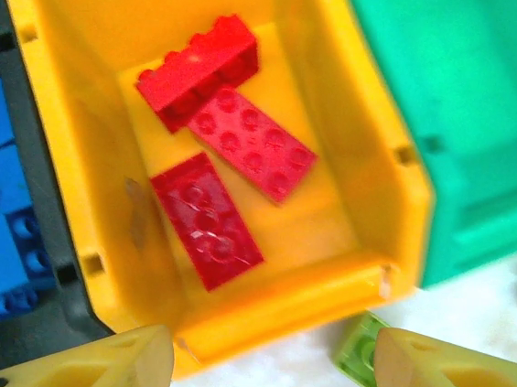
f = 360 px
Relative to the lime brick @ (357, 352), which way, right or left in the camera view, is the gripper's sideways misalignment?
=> left
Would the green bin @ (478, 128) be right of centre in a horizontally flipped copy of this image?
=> no
